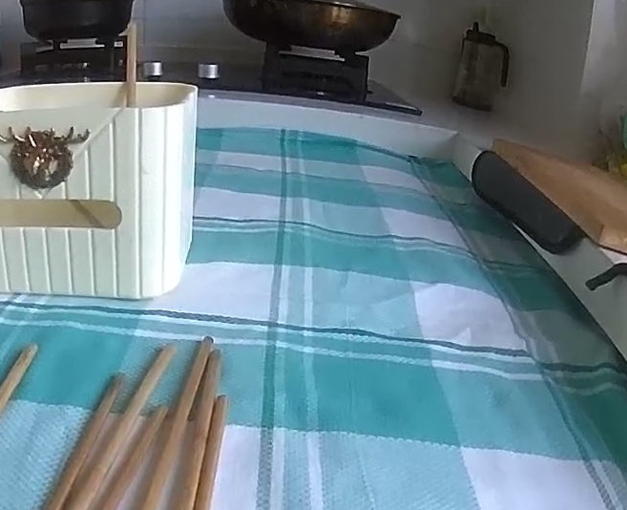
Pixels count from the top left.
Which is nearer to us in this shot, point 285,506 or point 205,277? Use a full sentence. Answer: Of point 285,506 and point 205,277, the shallower in depth is point 285,506.
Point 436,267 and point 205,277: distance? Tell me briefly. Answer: Straight-line distance, point 436,267 to point 205,277: 191 mm.
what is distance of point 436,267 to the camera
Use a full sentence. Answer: The photo places point 436,267 at a depth of 480 mm.
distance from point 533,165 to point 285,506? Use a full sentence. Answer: distance from point 533,165 to point 285,506 is roughly 510 mm
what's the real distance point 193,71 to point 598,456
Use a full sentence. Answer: The distance from point 193,71 to point 598,456 is 864 mm.
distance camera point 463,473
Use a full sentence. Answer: Point 463,473 appears at a camera distance of 261 mm.
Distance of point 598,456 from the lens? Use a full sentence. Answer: The depth of point 598,456 is 291 mm.
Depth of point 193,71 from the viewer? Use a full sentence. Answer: The photo places point 193,71 at a depth of 959 mm.
